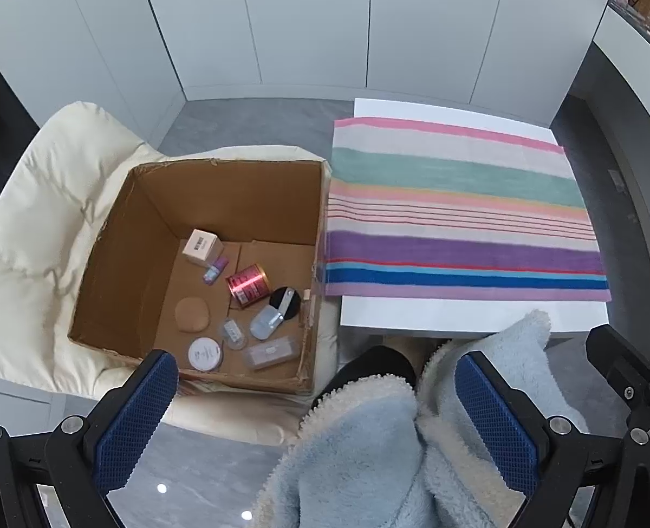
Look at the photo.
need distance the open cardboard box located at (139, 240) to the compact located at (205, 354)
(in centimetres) 22
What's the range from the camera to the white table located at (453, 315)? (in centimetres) 50
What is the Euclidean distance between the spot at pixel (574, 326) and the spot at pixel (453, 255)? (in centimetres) 28
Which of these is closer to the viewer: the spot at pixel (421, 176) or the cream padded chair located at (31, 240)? cream padded chair located at (31, 240)
